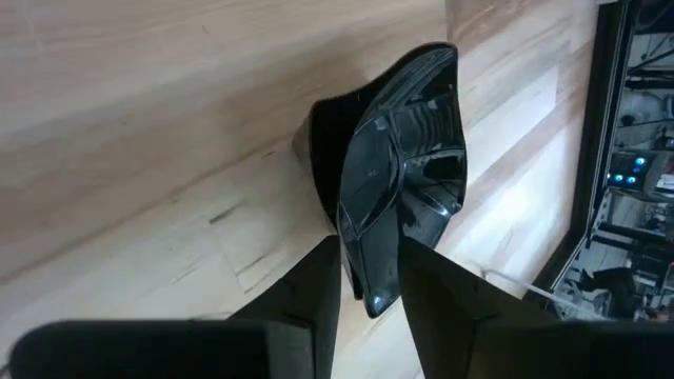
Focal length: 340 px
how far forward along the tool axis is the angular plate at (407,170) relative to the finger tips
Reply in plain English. Depth-wise, along the approach, the angular plate at (407,170) lies in front of the fingers by 4 cm.
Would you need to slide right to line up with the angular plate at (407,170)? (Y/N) Y
